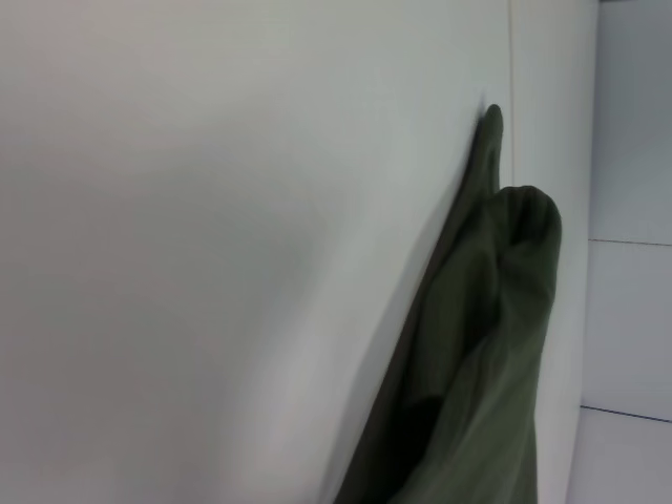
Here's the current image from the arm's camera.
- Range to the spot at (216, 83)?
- Roughly 12.3 cm.
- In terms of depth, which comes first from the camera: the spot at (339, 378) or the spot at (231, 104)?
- The spot at (231, 104).
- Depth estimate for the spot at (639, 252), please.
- Roughly 104.5 cm.
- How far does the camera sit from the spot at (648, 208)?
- Roughly 99.5 cm.
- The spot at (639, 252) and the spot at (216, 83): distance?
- Roughly 106.1 cm.
